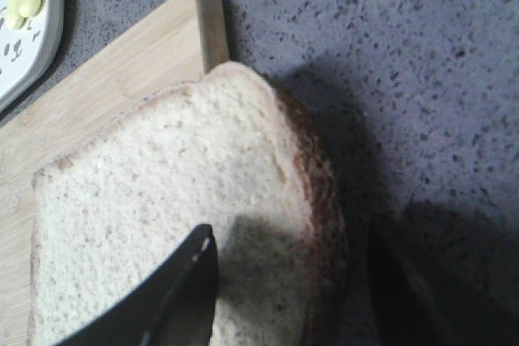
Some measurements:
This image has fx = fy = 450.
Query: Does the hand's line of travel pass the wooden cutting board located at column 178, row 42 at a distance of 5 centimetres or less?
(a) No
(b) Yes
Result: a
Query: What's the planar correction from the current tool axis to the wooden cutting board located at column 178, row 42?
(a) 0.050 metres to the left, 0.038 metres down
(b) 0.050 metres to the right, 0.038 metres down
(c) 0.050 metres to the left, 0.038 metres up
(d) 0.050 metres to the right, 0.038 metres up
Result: c
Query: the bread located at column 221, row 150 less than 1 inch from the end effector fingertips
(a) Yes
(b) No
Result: b
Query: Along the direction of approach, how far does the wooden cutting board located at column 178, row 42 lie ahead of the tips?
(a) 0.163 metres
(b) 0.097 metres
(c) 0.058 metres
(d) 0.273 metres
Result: b
